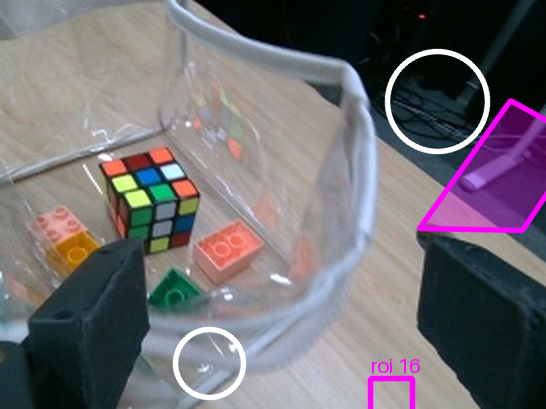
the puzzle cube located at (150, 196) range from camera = 30 cm
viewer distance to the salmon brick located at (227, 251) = 33 cm
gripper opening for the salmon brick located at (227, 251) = 4 cm
